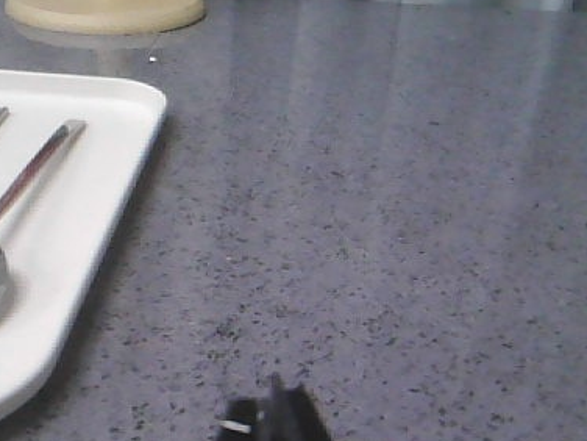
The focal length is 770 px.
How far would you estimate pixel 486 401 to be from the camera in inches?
8.90

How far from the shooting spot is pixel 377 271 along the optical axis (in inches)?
11.25

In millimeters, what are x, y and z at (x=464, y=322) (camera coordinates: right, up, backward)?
(57, -34, -260)

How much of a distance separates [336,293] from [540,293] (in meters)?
0.07

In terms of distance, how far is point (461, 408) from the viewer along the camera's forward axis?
0.22m

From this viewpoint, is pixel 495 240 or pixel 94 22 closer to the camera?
pixel 495 240

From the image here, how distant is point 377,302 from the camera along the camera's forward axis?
0.27 meters

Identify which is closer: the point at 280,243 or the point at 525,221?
the point at 280,243

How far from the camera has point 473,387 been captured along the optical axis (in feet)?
0.76

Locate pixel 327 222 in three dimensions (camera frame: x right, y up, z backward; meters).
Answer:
(0.014, -0.001, -0.316)

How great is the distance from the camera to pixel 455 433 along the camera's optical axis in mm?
214

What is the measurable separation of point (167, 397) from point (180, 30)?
0.39 metres

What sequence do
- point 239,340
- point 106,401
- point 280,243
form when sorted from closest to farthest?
point 106,401 → point 239,340 → point 280,243

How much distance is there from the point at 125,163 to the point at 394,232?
128mm

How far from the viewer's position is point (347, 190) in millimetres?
344

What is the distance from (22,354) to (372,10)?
0.49m

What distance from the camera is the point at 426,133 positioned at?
41.1 cm

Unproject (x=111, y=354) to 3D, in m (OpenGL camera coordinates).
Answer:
(-0.056, -0.041, -0.232)

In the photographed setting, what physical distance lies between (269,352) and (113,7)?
0.39 metres

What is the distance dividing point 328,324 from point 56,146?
0.559 feet

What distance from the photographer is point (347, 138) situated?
398 mm

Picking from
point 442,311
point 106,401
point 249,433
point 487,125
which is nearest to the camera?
point 249,433

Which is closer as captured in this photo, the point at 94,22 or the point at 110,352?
the point at 110,352
